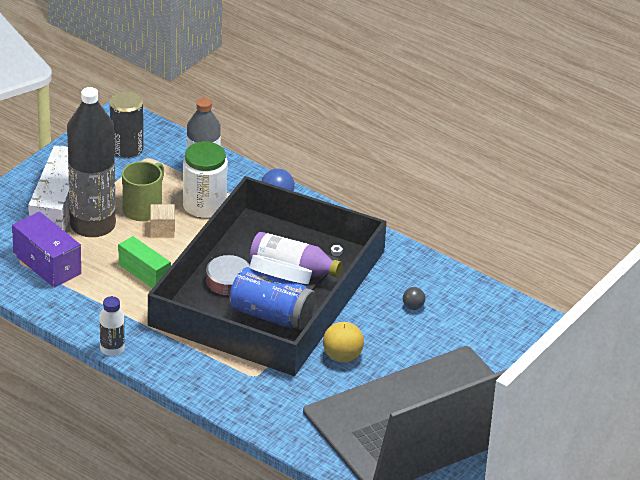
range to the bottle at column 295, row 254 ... 15 ft
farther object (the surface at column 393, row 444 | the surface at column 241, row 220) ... the surface at column 241, row 220
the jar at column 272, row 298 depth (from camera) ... 15 ft
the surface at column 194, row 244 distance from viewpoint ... 15 ft
